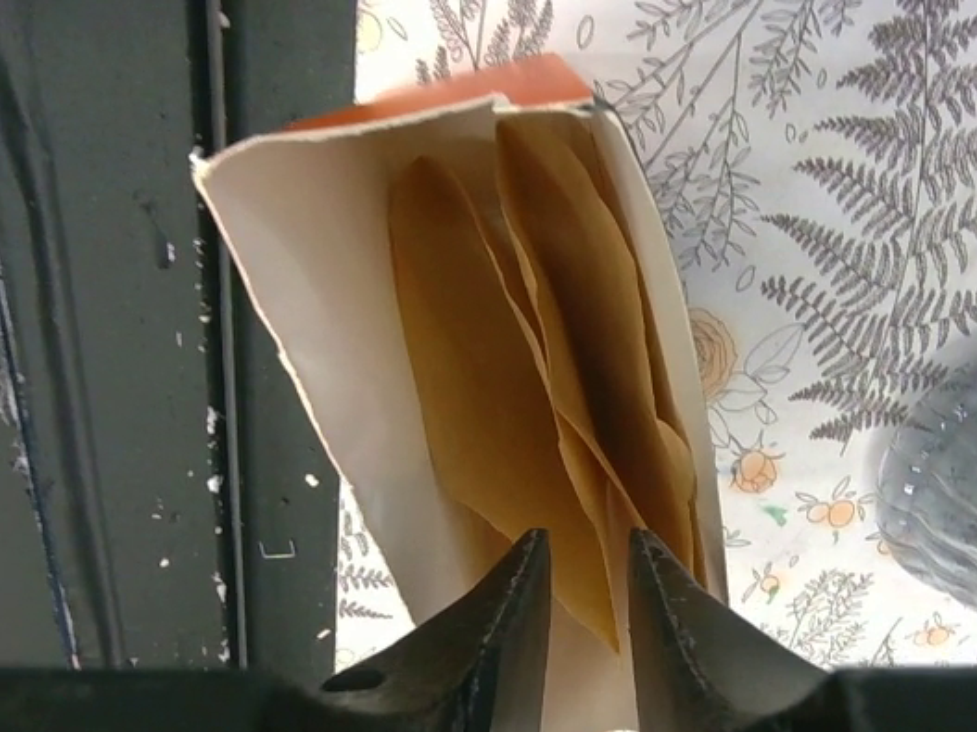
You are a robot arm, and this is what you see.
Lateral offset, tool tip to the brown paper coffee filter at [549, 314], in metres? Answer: 0.007 left
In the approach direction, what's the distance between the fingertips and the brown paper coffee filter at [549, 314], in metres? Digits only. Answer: 0.043
